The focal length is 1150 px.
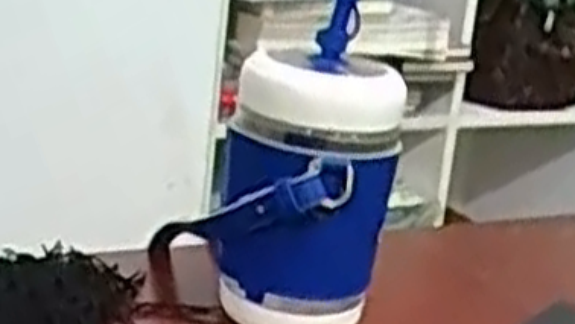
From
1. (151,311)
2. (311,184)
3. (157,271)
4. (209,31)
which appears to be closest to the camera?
(311,184)

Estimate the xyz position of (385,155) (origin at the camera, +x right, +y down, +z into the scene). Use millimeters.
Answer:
(51, -3, 600)

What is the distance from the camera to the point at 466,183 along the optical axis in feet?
7.295

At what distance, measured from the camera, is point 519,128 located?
2.182 metres

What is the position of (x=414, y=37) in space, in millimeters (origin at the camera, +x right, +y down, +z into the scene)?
(194, -191, 1752)

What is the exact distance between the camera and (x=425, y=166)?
6.217 feet

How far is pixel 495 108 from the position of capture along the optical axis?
6.663 feet

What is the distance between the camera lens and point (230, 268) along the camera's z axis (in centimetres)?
62.7

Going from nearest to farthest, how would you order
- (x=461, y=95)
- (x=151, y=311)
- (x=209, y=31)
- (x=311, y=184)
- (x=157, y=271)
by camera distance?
(x=311, y=184) < (x=151, y=311) < (x=157, y=271) < (x=209, y=31) < (x=461, y=95)

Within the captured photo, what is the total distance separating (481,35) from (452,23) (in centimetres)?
11.3

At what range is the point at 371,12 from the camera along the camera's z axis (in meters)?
1.780

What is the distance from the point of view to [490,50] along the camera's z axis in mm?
1934

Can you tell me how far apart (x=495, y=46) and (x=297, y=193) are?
1442 millimetres

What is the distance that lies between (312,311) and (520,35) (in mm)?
1449

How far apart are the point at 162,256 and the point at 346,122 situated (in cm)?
18.6

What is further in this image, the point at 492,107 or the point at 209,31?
the point at 492,107

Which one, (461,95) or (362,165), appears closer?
(362,165)

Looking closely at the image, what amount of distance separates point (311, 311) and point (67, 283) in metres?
0.134

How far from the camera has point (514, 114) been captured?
2077 millimetres

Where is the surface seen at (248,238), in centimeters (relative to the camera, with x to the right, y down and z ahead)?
(-2.0, 4.0, 60.3)

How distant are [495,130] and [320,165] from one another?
160.9 cm

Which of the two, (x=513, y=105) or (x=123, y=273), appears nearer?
(x=123, y=273)

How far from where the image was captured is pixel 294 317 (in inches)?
23.88
